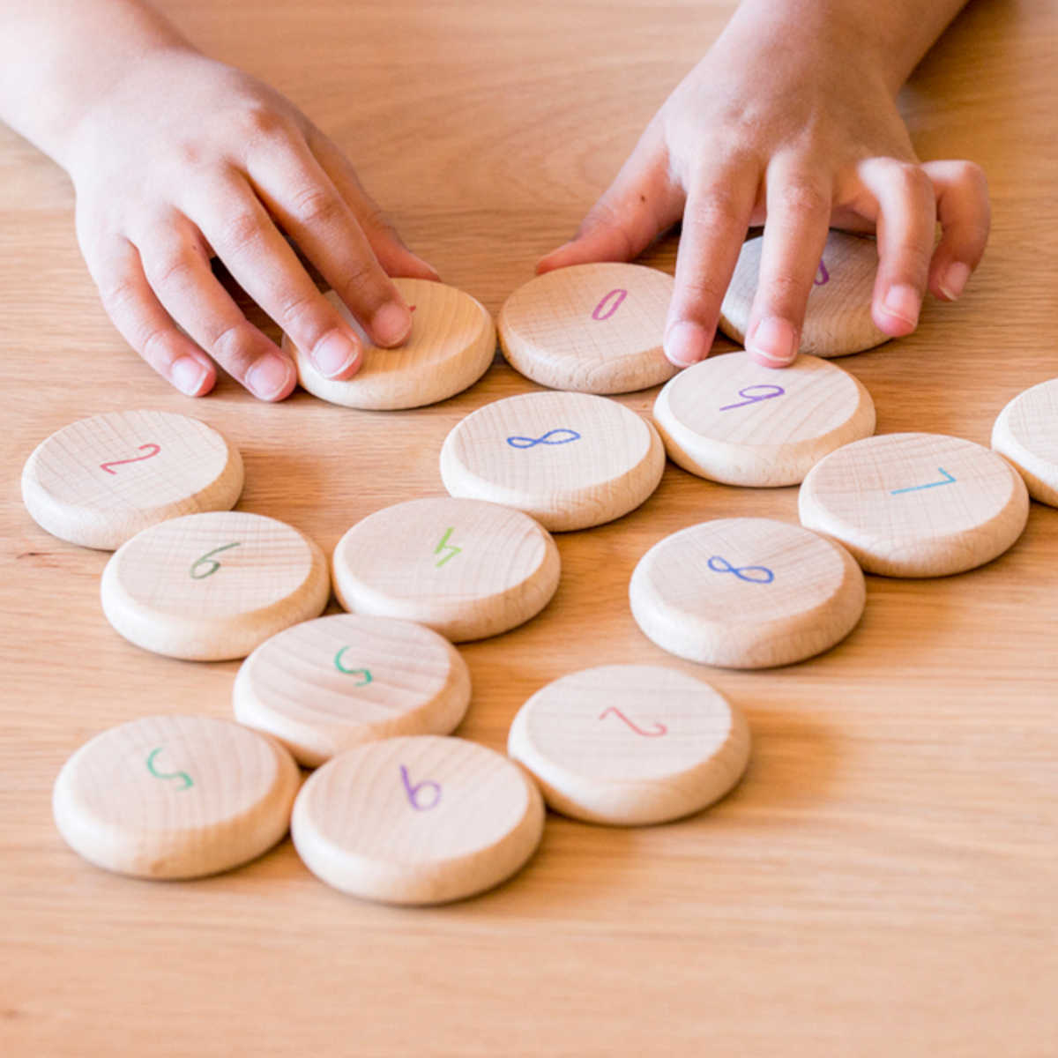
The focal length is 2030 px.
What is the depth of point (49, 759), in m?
0.473
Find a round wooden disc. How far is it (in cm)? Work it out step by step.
Pixel: (418, 820)
Opposite edges: (291, 826), (543, 814)
Size in the image = sqrt((543 - 291)^2 + (826 - 814)^2) = 252 px
Actual size: about 5.5 cm
Depth = focal length * actual size / size in the image = 2030 * 5.5 / 252 = 44.3 cm
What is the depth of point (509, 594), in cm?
50.1
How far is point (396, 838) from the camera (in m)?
0.438
